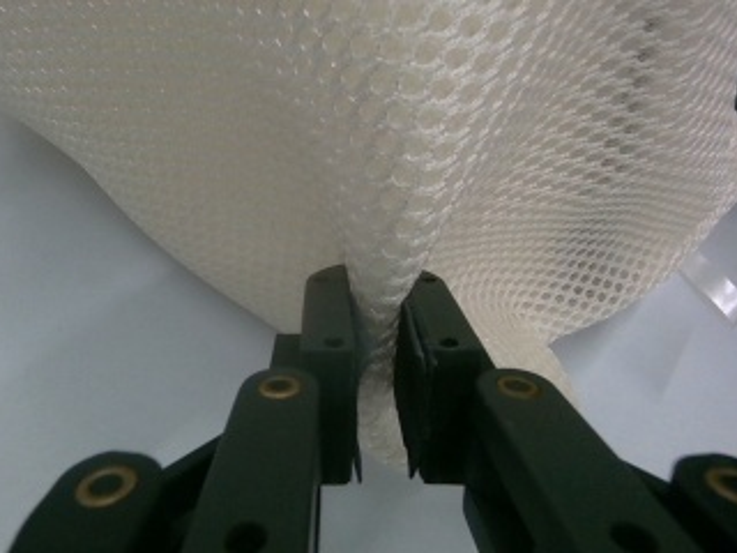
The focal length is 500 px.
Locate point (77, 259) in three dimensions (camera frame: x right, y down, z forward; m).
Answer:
(-0.088, -0.005, 0.143)

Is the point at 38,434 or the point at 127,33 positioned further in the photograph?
the point at 38,434

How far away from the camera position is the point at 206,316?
0.150m

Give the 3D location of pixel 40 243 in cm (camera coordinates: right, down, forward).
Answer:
(-9.8, -1.0, 14.0)

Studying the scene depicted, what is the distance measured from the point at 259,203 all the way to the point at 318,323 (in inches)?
1.80

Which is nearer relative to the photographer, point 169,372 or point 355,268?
point 355,268

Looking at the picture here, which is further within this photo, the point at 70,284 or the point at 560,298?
the point at 560,298

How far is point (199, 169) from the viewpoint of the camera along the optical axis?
4.59 inches

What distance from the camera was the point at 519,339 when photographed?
17.0 centimetres

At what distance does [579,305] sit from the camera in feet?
0.608

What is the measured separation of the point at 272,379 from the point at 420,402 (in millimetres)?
24

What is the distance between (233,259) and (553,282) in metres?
0.111

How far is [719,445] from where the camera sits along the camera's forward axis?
19.9 cm

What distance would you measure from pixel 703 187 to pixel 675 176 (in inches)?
0.69

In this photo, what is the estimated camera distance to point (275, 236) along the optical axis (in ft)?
0.401

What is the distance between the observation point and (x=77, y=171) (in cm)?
15.4

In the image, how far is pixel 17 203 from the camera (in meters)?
0.143

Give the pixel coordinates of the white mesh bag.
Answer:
(388, 148)
